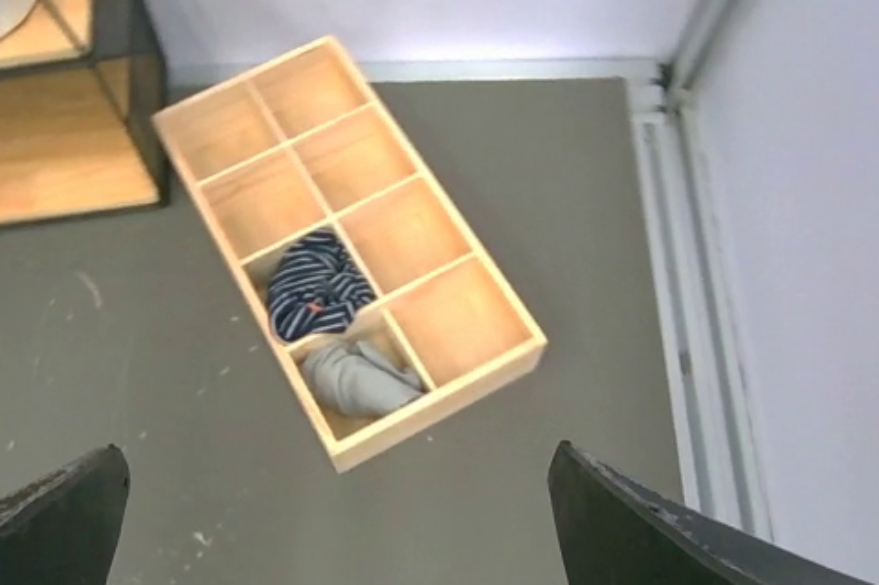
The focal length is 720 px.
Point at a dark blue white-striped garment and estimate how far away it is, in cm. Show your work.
Position in the image: (316, 292)
Endpoints: (270, 319), (352, 264)
Size in the image = sqrt((352 - 270)**2 + (319 - 264)**2) = 99 px
Real size ~ 7.0 cm
Distance from the camera = focal length * real size / size in the image = 720 * 7.0 / 99 = 50.9 cm
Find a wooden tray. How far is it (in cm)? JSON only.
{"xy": [289, 149], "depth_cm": 54.3}
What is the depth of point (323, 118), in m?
0.576
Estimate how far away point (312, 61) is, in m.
0.571
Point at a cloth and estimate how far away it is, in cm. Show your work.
Position in the image: (349, 375)
Endpoints: (305, 379), (419, 379)
Size in the image = 419 - 305 = 114 px
Real size ~ 7.6 cm
Distance from the camera = focal length * real size / size in the image = 720 * 7.6 / 114 = 48.0 cm
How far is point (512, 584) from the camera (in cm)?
46.8
